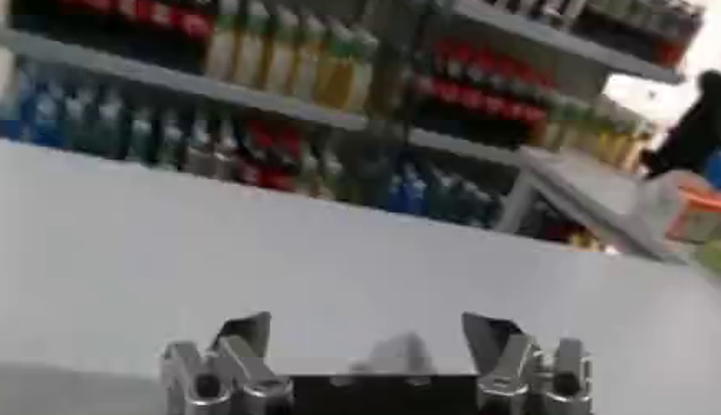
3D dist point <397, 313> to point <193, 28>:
0.99 metres
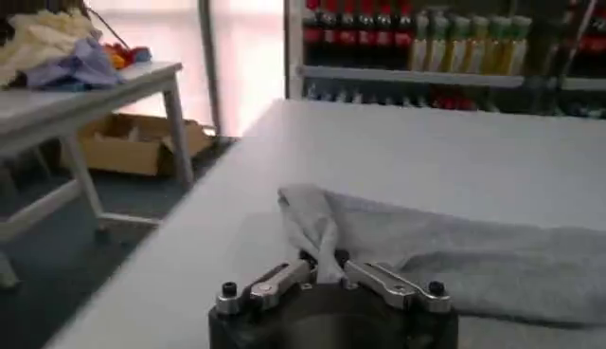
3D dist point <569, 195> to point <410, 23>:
1.08 metres
